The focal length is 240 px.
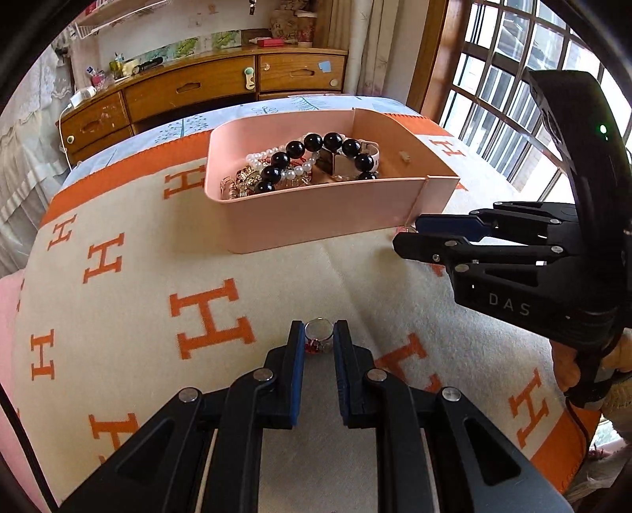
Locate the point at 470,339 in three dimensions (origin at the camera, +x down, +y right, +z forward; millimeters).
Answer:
(47, 102, 131)

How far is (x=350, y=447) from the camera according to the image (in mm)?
95

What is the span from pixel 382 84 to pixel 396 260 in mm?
945

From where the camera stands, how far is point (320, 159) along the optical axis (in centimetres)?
19.0

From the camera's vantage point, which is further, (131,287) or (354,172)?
(354,172)

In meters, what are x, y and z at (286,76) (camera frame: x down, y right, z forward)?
(-0.692, -0.103, 0.675)

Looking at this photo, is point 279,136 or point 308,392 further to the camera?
point 279,136

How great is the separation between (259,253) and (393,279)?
0.294ft

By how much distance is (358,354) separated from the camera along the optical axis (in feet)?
0.309

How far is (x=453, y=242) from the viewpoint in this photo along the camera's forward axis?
0.119 metres

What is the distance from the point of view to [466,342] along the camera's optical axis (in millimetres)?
130

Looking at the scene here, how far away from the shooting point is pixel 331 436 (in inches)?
3.88

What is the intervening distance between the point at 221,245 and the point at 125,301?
0.270 ft

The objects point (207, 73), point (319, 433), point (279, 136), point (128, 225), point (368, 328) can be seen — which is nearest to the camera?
point (319, 433)

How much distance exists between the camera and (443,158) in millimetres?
266

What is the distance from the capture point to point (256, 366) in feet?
0.386

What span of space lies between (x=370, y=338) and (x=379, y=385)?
0.195ft
